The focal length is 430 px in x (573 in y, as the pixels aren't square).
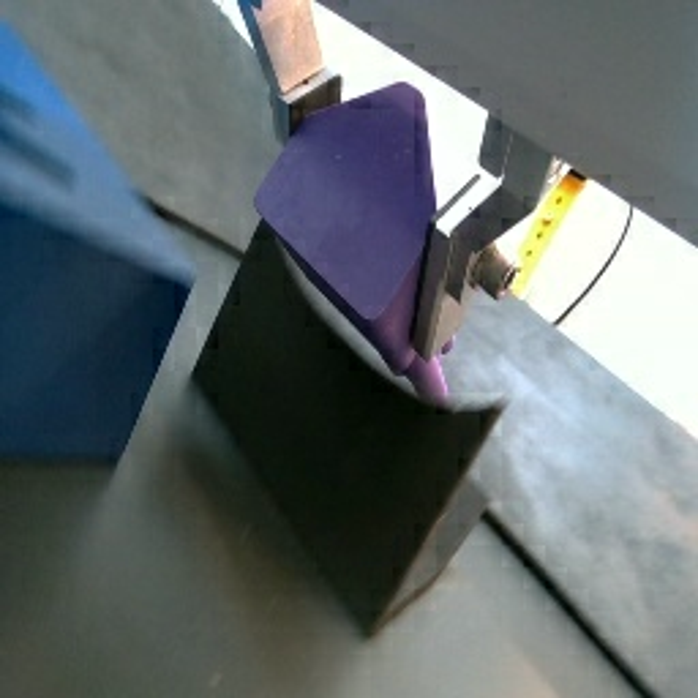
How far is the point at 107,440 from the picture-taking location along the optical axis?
12.3 centimetres

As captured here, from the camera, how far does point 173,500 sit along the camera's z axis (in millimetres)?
132

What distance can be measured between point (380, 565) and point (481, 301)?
1.200ft

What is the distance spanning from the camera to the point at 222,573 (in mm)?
123

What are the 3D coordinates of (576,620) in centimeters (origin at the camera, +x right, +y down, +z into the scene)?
(17.0, 14.5, 30.4)

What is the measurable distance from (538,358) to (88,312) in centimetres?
41.7

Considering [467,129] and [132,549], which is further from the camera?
[467,129]

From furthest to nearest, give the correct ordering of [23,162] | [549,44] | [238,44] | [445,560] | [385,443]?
[238,44]
[445,560]
[385,443]
[23,162]
[549,44]

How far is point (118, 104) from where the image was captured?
349 mm

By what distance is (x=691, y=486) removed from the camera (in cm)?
35.9

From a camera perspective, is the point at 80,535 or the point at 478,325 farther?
the point at 478,325

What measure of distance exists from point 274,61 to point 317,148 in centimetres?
2.2

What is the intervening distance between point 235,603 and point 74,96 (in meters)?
0.329

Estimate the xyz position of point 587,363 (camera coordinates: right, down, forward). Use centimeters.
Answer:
(24.9, 0.9, 42.8)

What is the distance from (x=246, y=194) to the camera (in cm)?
47.6

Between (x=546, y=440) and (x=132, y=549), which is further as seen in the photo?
(x=546, y=440)

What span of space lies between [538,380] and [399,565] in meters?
0.323

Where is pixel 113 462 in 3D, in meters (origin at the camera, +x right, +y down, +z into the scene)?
(-0.068, 0.025, 0.127)

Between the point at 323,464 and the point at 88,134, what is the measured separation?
131mm

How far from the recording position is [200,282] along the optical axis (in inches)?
12.60

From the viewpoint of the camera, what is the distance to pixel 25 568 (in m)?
0.089

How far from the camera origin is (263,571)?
0.136 m

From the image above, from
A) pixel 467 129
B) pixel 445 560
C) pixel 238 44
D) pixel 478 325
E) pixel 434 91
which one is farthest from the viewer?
pixel 434 91
